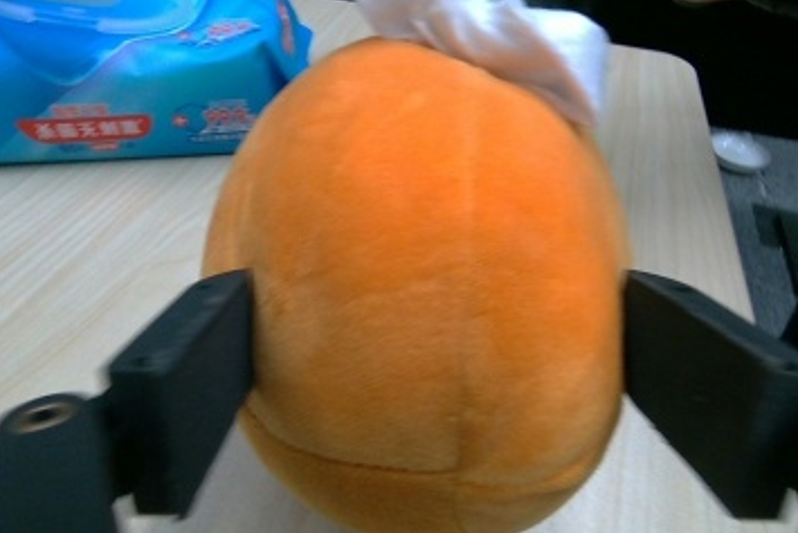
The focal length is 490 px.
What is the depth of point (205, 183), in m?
0.253
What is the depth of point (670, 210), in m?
0.254
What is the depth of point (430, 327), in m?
0.073
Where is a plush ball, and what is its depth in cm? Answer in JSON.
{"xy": [419, 219], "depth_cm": 7.4}
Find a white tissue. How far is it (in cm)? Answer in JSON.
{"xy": [540, 48], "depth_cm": 8.7}
